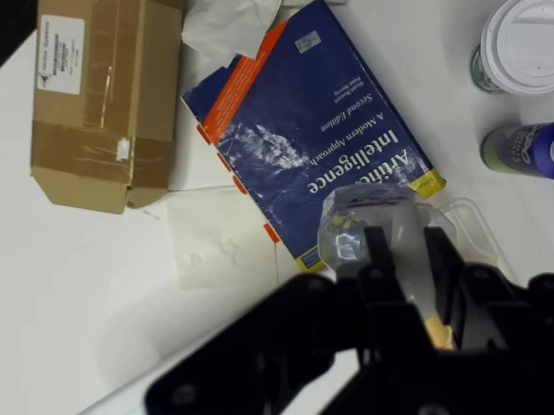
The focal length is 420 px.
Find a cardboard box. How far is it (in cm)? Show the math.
Pixel: (107, 39)
Edge pixels: (35, 100), (174, 107)
Apparent size = √((174 − 35)² + (107 − 100)²) = 139 px
True size ≈ 14.1 cm
Distance from the camera = focal length × true size / apparent size = 420 × 14.1 / 139 = 42.6 cm
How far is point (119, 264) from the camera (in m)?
0.525
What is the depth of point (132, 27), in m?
0.423
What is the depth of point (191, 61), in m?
0.479
